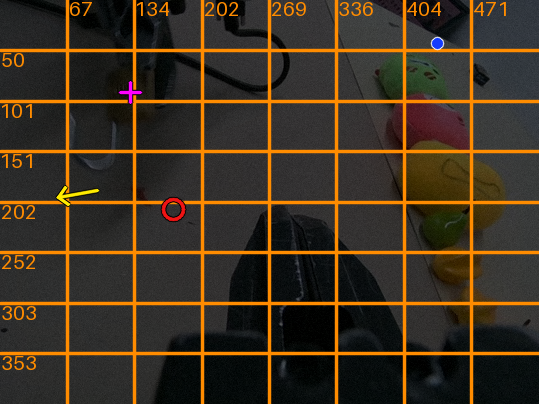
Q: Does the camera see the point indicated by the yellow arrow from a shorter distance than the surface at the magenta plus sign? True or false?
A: False.
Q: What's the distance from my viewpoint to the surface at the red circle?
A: Approximately 19.5 cm.
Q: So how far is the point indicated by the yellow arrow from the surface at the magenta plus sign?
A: Close to 7.2 cm.
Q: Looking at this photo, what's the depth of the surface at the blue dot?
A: 67.9 cm, roughly.
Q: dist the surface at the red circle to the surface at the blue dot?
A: Somewhere around 71.0 cm.
